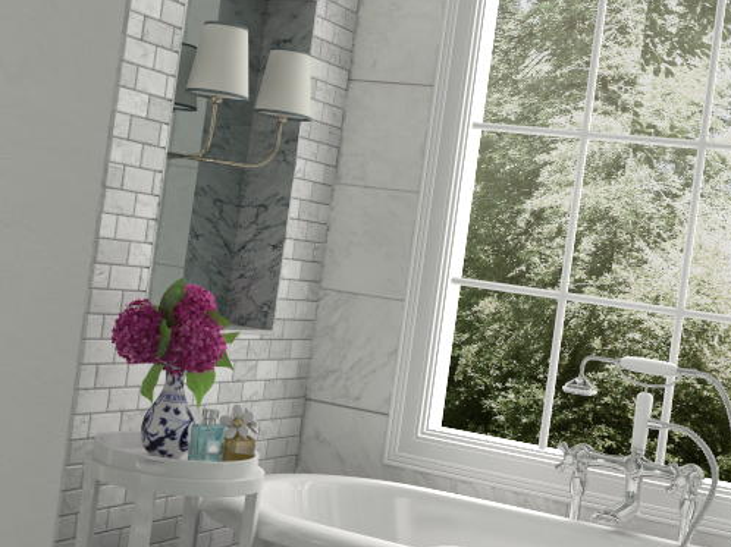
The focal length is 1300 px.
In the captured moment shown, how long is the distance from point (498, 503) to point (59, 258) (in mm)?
1480

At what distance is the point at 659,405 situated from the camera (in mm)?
9057

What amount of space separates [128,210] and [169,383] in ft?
1.68

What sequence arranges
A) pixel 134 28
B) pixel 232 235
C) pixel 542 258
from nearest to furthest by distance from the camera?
pixel 134 28, pixel 232 235, pixel 542 258

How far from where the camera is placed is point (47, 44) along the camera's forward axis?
354cm

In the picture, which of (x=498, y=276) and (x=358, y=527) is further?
(x=498, y=276)

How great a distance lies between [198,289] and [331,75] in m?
1.28

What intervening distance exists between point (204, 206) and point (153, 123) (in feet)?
2.05

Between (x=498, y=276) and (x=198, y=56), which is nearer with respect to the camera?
(x=198, y=56)

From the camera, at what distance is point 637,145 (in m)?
9.22

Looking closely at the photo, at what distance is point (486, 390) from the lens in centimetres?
966

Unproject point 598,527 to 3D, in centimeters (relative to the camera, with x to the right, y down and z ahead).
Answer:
(67, 74, 375)

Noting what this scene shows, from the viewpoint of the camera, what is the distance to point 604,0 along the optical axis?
4.12 metres

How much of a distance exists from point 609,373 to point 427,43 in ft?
17.5

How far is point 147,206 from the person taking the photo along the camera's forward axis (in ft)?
11.8

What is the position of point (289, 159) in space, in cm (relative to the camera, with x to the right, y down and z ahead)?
(-25, -37, 426)

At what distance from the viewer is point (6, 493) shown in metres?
3.53

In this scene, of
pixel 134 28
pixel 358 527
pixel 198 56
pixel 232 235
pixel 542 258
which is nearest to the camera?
pixel 134 28

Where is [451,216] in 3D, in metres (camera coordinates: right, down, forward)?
(0.28, -0.19, 4.29)

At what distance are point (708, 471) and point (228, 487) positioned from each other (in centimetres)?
639

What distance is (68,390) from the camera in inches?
136

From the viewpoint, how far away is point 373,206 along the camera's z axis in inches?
174

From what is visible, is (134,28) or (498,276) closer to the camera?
(134,28)
